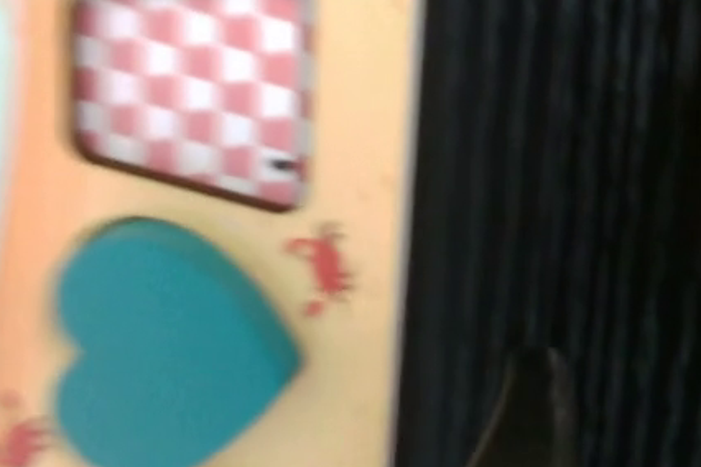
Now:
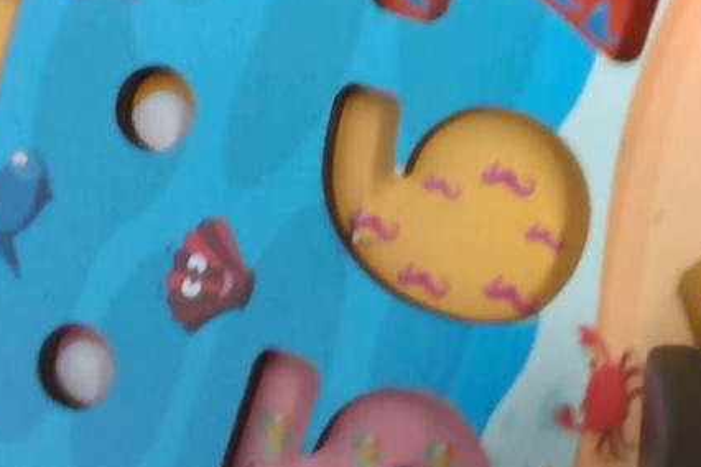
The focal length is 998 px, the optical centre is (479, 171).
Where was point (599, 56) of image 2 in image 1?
out of view
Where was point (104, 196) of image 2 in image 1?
out of view
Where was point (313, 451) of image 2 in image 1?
out of view
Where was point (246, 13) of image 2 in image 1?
out of view
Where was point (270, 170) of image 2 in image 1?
out of view
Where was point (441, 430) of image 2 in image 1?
out of view
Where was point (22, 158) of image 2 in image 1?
out of view
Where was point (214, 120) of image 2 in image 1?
out of view
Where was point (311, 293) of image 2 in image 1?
out of view
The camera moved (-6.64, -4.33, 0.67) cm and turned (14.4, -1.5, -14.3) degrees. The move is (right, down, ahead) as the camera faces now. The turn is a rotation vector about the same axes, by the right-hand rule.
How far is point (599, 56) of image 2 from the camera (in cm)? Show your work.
In image 1: out of view, so can't triangulate
Depth ≈ 13.6 cm
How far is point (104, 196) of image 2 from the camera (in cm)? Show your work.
In image 1: out of view, so can't triangulate
Depth ≈ 14.8 cm
